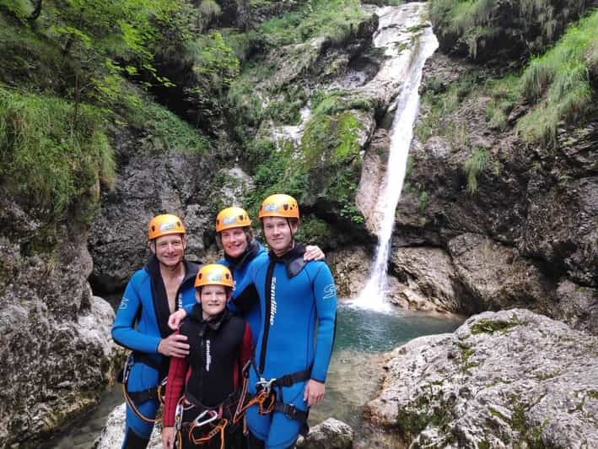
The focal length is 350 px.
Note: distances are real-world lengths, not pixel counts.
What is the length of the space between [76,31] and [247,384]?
603 cm

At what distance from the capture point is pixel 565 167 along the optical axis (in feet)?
25.0

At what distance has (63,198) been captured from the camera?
189 inches

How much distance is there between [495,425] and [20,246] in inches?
209

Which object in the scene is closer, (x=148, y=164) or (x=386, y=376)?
(x=386, y=376)

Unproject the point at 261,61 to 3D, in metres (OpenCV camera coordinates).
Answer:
(-1.85, -7.94, 17.12)

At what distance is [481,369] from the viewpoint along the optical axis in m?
3.67

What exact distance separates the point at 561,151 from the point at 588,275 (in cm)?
269

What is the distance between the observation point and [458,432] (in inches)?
116

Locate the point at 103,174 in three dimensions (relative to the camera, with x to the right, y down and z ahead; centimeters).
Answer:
(-349, -90, 629)

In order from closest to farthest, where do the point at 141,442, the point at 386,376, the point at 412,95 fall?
the point at 141,442 < the point at 386,376 < the point at 412,95

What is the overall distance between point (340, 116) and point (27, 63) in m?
9.30

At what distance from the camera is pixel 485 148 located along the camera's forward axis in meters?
9.91

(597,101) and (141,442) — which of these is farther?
(597,101)

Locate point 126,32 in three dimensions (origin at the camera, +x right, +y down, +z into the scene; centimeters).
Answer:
(-305, -340, 624)

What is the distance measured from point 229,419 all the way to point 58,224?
13.4 feet

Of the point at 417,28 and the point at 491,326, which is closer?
the point at 491,326

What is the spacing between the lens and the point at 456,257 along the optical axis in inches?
397

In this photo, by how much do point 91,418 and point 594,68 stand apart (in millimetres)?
10924

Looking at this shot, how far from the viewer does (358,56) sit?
16.5 m

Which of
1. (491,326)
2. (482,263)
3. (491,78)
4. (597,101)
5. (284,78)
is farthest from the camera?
(284,78)

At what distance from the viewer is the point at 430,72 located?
524 inches

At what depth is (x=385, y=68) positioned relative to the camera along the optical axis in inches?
618
